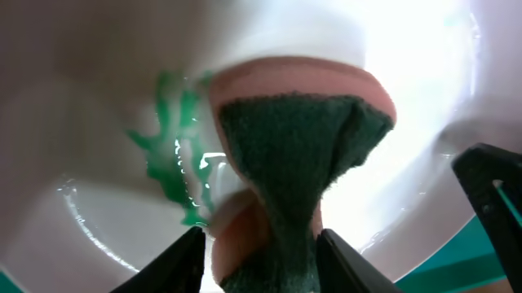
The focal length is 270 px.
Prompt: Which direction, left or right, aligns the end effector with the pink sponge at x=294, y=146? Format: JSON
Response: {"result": "right"}

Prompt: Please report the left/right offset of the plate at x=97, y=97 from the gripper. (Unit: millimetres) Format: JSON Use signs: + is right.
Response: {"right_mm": -46}

